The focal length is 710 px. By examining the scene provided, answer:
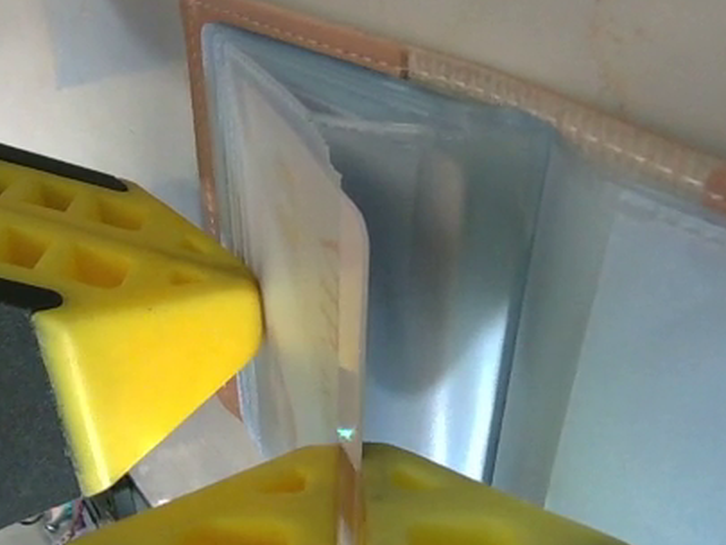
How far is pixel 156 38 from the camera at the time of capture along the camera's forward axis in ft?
0.510

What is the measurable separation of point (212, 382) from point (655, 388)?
74mm

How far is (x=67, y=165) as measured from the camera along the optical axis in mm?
140

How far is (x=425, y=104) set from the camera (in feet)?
0.294

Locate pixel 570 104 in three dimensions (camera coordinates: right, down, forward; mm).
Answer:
(23, -19, 77)

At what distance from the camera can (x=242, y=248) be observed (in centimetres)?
13.3

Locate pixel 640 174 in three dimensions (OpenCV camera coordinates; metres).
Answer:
(0.029, -0.010, 0.074)

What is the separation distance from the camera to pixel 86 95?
0.208m

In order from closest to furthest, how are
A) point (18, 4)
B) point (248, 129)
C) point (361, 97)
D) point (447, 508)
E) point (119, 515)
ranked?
point (447, 508), point (361, 97), point (248, 129), point (18, 4), point (119, 515)

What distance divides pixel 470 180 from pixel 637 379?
3.0cm

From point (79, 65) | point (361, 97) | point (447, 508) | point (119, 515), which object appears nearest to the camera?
point (447, 508)

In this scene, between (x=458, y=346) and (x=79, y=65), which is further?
(x=79, y=65)

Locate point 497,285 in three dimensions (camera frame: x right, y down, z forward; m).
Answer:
(0.017, 0.002, 0.091)

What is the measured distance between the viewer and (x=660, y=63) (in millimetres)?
68

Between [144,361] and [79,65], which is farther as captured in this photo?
[79,65]

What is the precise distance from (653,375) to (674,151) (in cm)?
2.6

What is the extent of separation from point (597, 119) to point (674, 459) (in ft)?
0.132

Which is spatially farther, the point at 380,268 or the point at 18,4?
the point at 18,4

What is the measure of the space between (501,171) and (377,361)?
3.8 cm

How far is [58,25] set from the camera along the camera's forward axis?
0.683 ft

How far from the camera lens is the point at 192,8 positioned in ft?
0.439

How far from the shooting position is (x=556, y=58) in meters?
0.077
